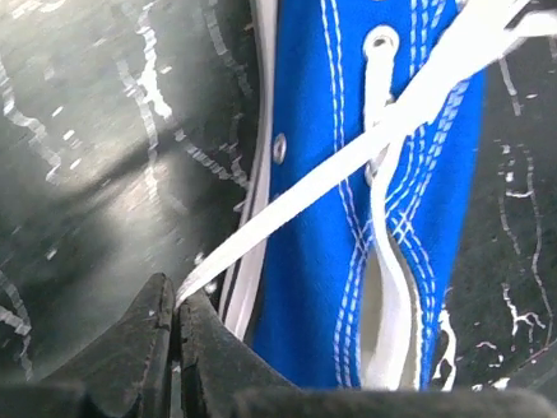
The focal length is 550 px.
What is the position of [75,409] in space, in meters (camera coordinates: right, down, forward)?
(-0.014, 0.014, 0.037)

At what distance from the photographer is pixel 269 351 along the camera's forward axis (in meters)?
0.17

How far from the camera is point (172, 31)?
0.564 ft

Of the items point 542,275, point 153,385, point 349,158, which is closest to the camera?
point 153,385

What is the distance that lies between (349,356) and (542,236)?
0.17 m

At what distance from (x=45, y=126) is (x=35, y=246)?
3.7 centimetres

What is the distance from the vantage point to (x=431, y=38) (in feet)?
0.54

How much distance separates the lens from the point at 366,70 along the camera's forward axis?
0.16 metres

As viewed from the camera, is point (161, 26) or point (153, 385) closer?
point (153, 385)

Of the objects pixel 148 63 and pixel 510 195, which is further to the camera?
pixel 510 195

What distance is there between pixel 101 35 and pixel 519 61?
18.1cm

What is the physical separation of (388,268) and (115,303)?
88mm

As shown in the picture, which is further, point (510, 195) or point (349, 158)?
point (510, 195)

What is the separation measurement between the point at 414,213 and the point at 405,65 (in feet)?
0.14

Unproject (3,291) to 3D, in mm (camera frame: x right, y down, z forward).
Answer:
(-85, 26, 159)

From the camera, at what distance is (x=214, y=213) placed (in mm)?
193

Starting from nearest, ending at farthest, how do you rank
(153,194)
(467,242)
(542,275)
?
1. (153,194)
2. (467,242)
3. (542,275)

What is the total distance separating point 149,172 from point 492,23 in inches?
4.36

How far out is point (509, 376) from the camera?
30.3 cm

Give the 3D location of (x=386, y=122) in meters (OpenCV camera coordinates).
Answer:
(0.029, -0.023, 0.158)

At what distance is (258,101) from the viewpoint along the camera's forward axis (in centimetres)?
19.3

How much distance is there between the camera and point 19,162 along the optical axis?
0.508 ft

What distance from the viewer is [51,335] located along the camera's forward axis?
17.0 cm
